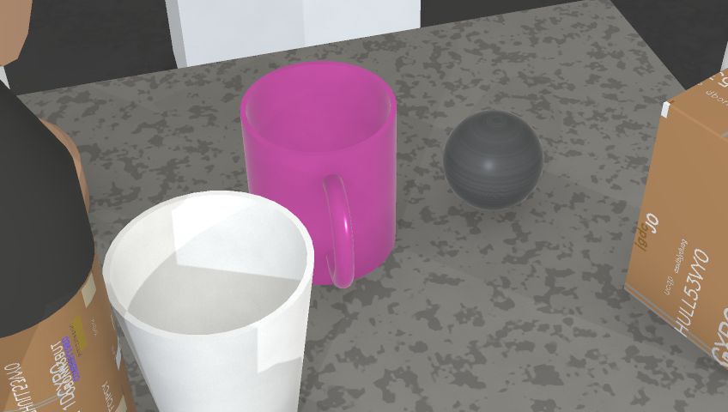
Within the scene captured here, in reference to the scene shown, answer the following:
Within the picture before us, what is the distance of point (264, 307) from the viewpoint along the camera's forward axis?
52.0cm

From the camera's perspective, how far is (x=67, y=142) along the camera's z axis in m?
0.632

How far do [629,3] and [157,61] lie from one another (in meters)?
0.859

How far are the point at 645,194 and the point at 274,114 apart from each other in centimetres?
20.2

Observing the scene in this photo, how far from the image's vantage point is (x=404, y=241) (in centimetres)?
61.8

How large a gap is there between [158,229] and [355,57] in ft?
0.987

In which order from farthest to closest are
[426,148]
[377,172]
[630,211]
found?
[426,148]
[630,211]
[377,172]

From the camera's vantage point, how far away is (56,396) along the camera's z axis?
0.401m

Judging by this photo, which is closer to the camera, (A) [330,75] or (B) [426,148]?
(A) [330,75]

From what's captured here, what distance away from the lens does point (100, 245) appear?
61.9 cm

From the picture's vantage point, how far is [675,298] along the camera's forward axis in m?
0.556

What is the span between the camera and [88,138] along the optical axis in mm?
691

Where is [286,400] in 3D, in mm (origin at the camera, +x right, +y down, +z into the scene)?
(-35, 87, 489)

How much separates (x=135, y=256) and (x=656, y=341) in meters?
0.267

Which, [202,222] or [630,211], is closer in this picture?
[202,222]

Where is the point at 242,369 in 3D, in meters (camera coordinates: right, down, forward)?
(-0.050, 0.067, 0.447)

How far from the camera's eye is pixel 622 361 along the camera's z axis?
0.552 m

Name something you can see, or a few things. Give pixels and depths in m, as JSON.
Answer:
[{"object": "cup", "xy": [214, 290], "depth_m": 0.519}]
